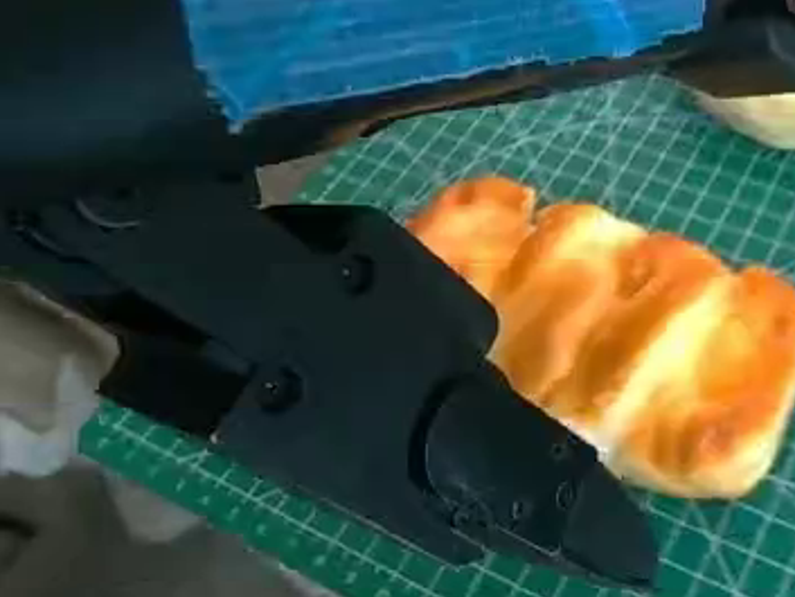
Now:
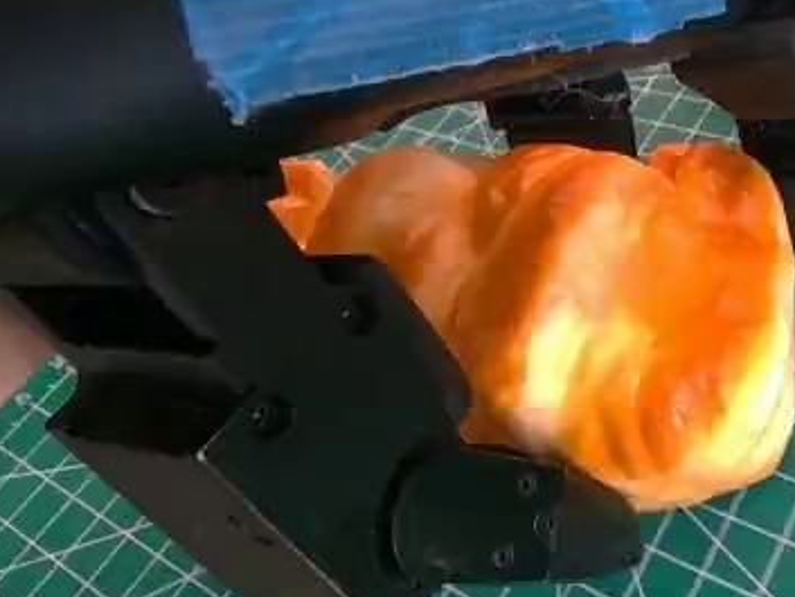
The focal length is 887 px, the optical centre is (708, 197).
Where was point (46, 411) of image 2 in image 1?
hidden
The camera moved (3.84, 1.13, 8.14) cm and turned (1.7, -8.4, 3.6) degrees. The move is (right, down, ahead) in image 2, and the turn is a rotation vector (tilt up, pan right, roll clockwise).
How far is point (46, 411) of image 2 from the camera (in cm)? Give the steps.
In image 1: hidden, so can't triangulate
Depth by eye ≈ 19.0 cm
